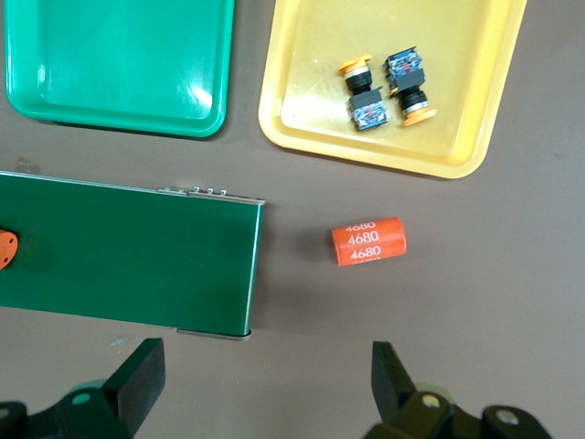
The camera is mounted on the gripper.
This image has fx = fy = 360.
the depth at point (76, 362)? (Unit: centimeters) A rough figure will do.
approx. 48 cm
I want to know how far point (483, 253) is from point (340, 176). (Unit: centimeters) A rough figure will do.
approx. 21 cm
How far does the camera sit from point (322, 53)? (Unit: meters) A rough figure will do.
approx. 0.41 m
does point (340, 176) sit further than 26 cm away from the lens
yes
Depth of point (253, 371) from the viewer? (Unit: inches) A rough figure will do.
approx. 19 in
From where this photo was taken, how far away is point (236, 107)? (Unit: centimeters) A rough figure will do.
approx. 43 cm
